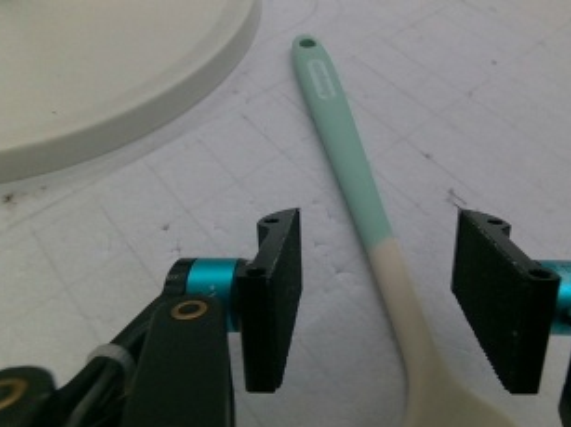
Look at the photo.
Input: How far is the green handle at x=317, y=77 from me, looking through this camera? A rough figure will do.
Output: 16 cm
